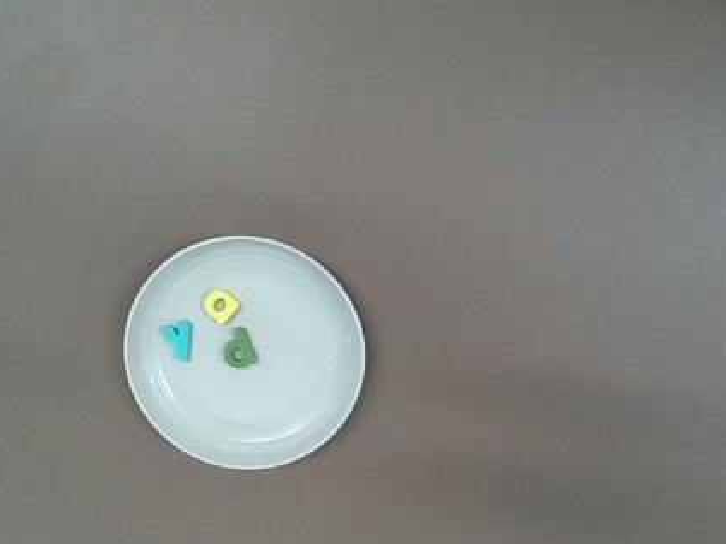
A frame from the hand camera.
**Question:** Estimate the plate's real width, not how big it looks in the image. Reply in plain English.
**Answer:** Best guess: 19.9 centimetres.

